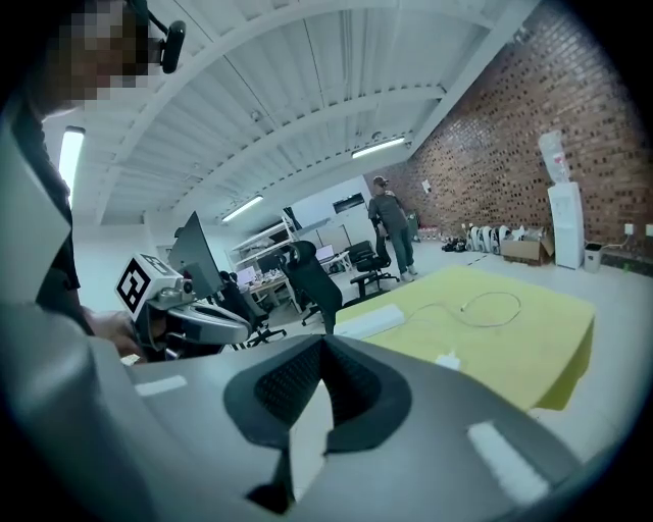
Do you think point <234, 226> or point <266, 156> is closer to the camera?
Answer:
point <266, 156>
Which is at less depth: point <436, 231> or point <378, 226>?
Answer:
point <378, 226>
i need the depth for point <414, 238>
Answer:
roughly 14.7 ft
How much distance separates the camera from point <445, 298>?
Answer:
roughly 1.4 ft
